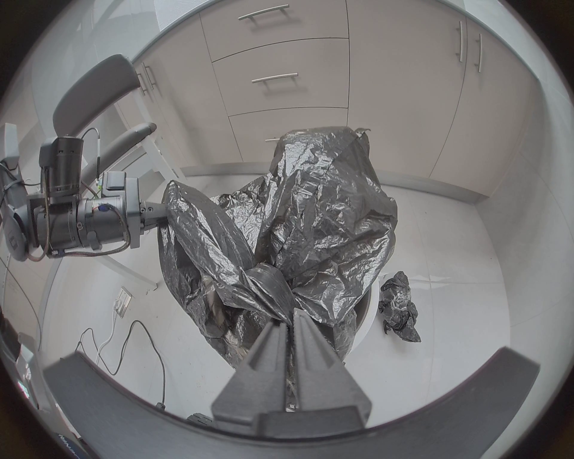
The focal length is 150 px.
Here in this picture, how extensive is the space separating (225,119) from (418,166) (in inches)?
31.05

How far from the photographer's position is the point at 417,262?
1.362 ft

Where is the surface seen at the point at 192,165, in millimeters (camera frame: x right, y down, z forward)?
(-548, -371, 773)

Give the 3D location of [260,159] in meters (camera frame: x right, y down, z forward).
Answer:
(-0.118, -0.316, 0.660)

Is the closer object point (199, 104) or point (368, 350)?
point (368, 350)

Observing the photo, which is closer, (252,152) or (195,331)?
(195,331)

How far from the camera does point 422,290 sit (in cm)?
36.2

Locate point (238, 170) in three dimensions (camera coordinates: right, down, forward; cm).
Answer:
(-27.1, -33.2, 81.6)

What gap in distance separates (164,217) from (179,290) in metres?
0.097

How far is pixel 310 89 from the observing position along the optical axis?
384 mm

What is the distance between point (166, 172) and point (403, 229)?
77.0 centimetres

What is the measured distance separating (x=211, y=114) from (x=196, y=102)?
92 mm

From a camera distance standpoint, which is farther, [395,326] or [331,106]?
[331,106]

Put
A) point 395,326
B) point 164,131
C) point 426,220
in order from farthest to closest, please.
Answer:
point 164,131 > point 426,220 > point 395,326

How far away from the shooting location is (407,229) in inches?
19.41

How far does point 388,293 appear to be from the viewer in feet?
1.086

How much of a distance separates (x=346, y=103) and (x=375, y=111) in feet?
0.322

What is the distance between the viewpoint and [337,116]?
434 millimetres

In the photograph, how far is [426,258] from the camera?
415 mm

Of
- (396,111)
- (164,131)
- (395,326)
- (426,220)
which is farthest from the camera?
(164,131)

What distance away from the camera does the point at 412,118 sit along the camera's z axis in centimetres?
34.5

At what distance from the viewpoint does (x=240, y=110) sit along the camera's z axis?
484 mm

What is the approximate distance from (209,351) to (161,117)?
100.8 centimetres
